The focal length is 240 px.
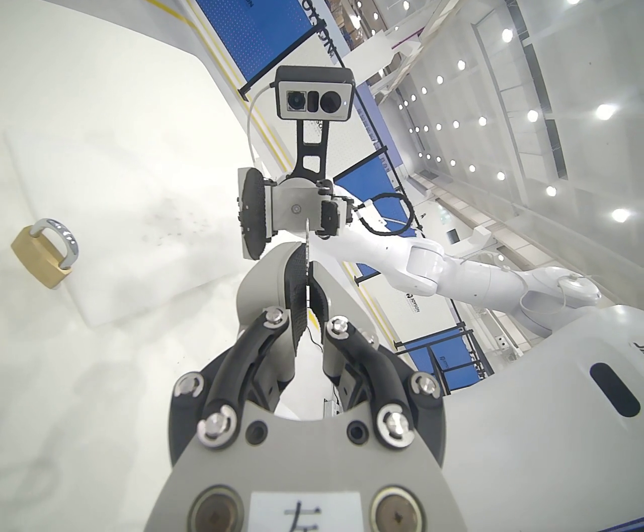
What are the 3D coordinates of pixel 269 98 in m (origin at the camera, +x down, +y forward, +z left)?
(-1.921, 2.693, 0.488)

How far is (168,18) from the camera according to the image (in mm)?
1861

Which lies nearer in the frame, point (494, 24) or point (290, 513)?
point (290, 513)

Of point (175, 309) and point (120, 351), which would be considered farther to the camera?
point (175, 309)

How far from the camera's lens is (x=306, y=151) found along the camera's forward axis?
258 millimetres

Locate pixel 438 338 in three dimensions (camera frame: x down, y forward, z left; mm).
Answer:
(877, 2880, -1537)

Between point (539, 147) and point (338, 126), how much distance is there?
3.630 meters

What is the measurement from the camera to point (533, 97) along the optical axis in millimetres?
3310

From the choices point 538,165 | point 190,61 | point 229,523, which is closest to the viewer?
point 229,523

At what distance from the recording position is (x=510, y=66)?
10.946ft

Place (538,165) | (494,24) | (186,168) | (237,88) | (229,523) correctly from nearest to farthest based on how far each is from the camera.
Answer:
(229,523), (186,168), (237,88), (494,24), (538,165)

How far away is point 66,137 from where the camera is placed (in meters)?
0.233

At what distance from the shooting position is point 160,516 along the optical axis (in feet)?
0.149

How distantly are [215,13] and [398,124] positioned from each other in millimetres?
4962

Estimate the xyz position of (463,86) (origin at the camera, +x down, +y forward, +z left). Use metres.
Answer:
(-3.446, 4.374, -2.905)

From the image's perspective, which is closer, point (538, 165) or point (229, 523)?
point (229, 523)

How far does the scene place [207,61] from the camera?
223.6cm

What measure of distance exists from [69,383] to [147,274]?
4.89 inches

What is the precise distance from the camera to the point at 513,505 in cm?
25.5

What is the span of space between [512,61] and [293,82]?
17.149 feet

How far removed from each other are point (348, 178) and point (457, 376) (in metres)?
2.594

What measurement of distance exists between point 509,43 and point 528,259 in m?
3.651

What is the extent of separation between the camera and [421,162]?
21.181 ft
